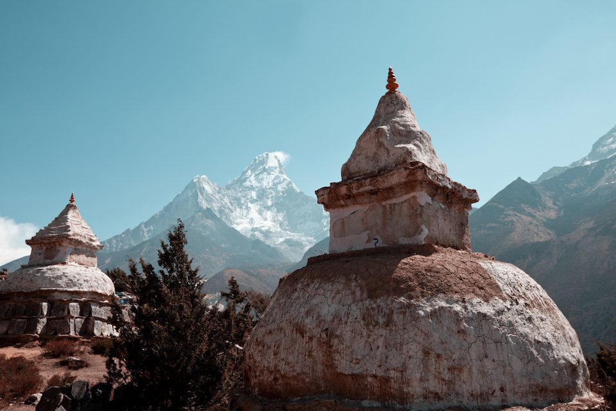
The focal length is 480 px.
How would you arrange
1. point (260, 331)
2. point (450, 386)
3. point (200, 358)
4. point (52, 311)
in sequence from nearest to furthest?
point (450, 386), point (260, 331), point (200, 358), point (52, 311)

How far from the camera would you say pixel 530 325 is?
5.36 meters

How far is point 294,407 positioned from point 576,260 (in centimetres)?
6650

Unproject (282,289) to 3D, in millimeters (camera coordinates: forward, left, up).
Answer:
(6766, 368, -1187)

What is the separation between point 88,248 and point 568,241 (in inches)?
2631

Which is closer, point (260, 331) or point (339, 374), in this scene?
point (339, 374)

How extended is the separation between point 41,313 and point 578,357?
61.5 feet

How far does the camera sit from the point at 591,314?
156ft

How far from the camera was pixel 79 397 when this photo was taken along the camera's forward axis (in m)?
9.75

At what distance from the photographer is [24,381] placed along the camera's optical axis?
12.7 meters

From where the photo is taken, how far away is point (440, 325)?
504 cm

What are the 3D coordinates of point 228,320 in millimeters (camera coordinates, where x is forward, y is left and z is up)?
(11680, 1954, -2802)

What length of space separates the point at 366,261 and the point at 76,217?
19.7 m

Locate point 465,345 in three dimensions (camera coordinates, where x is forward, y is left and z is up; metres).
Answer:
(4.93, -1.63, -1.45)

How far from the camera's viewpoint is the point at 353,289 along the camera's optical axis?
561cm

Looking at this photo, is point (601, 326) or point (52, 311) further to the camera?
point (601, 326)

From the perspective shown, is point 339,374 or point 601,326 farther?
point 601,326

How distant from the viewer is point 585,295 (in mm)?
52438

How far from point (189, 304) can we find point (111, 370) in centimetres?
231

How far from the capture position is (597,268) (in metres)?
57.3

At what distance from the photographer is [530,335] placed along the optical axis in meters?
5.24

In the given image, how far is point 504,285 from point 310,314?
232cm

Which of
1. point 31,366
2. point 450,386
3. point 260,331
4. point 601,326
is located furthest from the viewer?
point 601,326
